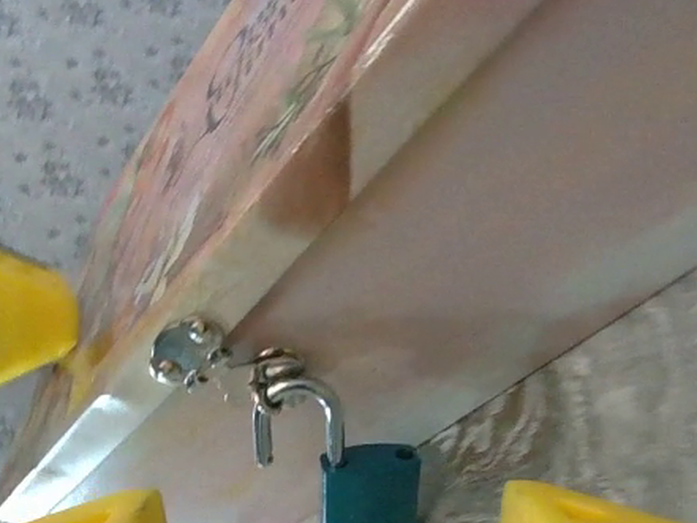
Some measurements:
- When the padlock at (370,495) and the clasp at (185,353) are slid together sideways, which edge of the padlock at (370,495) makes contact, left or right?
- left
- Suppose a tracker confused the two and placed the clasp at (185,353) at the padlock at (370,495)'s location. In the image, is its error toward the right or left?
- right
